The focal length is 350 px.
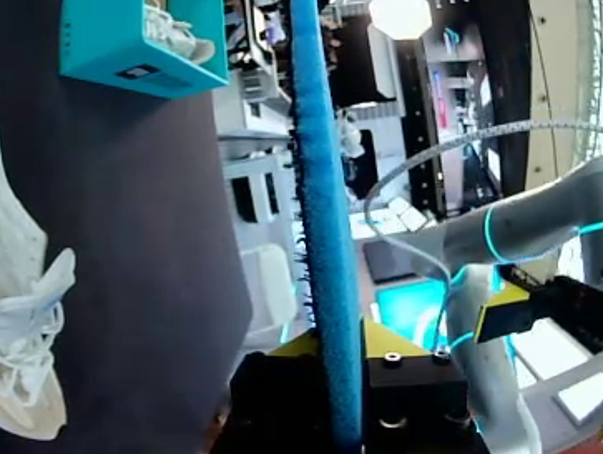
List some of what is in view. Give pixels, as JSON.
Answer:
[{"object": "blue brush", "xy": [323, 228]}]

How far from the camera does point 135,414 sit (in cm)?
41.4

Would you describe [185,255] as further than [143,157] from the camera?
Yes

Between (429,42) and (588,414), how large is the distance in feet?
20.785

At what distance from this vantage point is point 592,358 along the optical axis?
1551 millimetres

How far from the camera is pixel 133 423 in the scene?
1.321 feet

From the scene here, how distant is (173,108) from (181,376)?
1.769 feet

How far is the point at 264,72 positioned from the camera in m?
2.181

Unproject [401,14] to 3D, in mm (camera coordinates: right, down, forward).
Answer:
(1388, -3103, 4315)

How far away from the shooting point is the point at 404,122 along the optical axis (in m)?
6.286

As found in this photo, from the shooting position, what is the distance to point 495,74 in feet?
17.346

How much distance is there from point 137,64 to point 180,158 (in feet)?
1.103

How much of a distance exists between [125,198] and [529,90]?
614.6cm

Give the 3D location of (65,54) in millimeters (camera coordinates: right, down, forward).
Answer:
(-312, -201, 334)

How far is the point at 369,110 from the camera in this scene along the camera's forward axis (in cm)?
641.0

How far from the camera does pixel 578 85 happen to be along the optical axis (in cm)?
389.0

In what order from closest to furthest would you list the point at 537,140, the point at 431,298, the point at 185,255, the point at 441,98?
the point at 185,255, the point at 431,298, the point at 537,140, the point at 441,98

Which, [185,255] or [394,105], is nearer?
[185,255]
